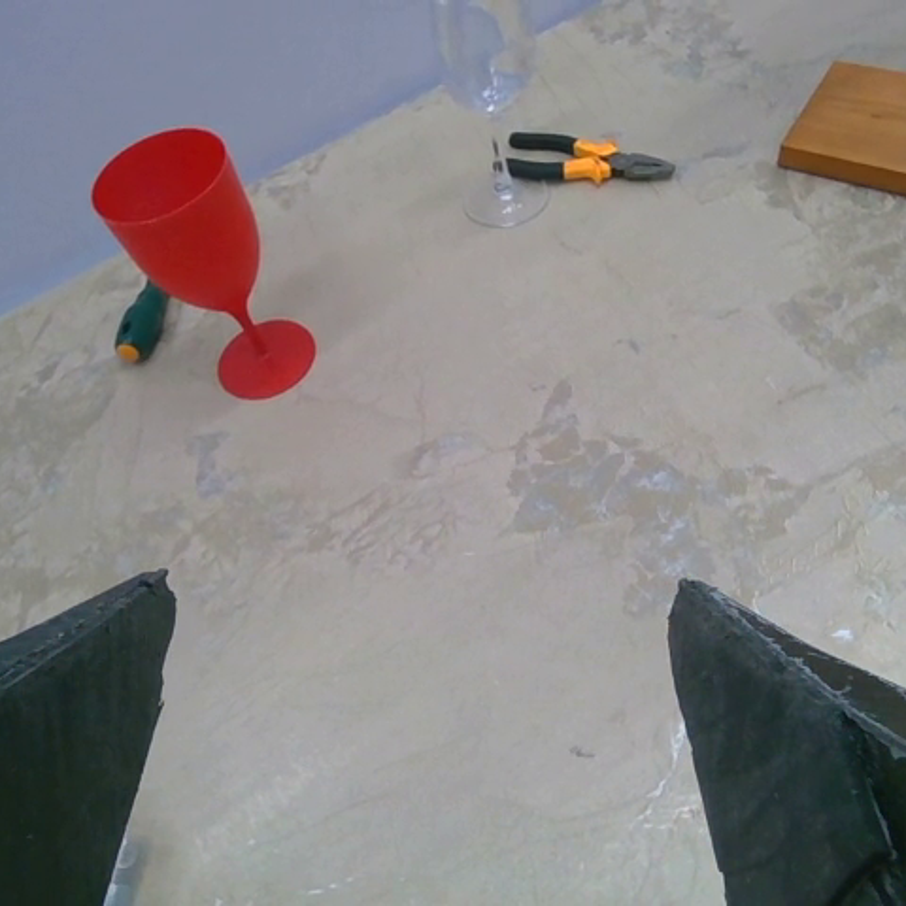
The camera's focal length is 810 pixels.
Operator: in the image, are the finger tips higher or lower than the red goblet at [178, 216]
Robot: lower
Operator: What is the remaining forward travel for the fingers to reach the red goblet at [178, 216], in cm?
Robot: 31.4 cm
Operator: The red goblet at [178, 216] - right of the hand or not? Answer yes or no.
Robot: no
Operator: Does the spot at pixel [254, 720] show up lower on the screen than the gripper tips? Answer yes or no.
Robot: yes
